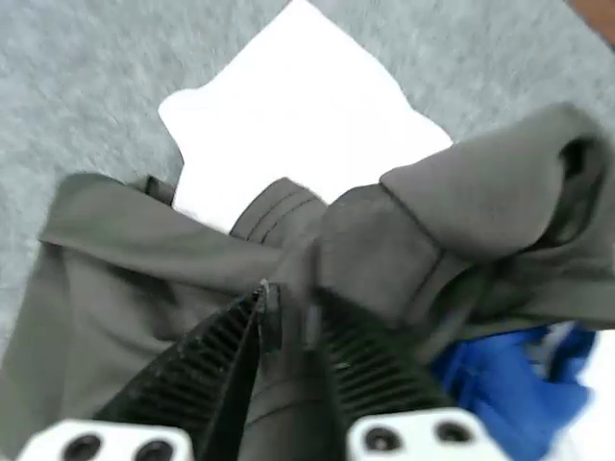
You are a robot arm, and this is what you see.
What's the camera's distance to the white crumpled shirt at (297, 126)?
Around 10.2 in
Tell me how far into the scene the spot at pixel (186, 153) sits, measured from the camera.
Around 9.7 in
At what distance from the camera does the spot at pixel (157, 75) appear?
Around 10.2 in
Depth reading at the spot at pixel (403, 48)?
Around 11.3 in
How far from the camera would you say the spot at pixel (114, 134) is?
Around 9.8 in
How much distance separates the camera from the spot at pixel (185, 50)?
Around 10.4 in
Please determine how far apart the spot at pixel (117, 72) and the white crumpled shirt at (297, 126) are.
Around 4.3 in
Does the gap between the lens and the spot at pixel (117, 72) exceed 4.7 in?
Yes
